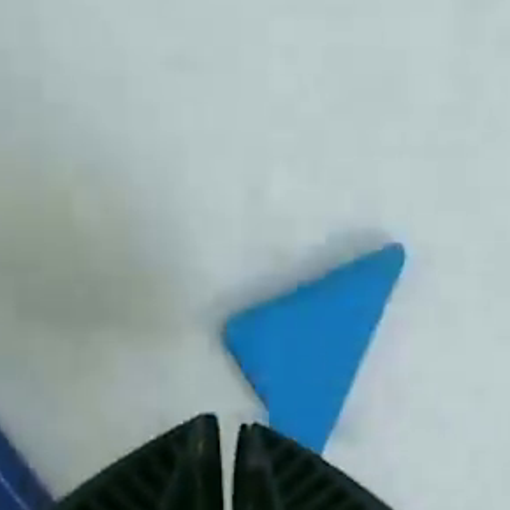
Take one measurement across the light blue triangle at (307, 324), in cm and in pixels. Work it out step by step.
Physical span ≈ 2.1 cm
Opposite edges: (254, 302), (365, 350)
Span in pixels = √((365 - 254)² + (350 - 302)²) = 121 px
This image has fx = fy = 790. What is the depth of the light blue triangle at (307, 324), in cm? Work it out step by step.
Distance from the camera = focal length × physical span / span in pixels = 790 × 2.1 / 121 = 13.7 cm
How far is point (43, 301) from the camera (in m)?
0.143
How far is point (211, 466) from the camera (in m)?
0.123
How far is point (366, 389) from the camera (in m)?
0.147
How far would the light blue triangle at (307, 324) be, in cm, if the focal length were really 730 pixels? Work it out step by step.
Distance from the camera = focal length × physical span / span in pixels = 730 × 2.1 / 121 = 12.7 cm
